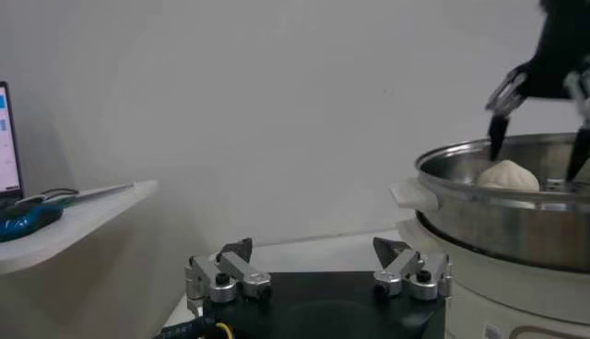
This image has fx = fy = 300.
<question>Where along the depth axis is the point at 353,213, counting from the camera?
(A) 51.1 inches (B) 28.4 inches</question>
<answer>(B) 28.4 inches</answer>
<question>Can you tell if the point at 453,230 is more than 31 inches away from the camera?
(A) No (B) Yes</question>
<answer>(A) No</answer>
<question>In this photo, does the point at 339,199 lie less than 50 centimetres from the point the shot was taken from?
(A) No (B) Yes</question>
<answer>(A) No</answer>
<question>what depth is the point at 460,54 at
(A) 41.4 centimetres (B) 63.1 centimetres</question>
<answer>(B) 63.1 centimetres</answer>
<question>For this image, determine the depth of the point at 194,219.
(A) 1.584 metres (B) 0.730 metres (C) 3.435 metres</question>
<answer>(B) 0.730 metres</answer>
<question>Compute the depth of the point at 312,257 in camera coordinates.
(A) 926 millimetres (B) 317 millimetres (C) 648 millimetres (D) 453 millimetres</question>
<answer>(C) 648 millimetres</answer>
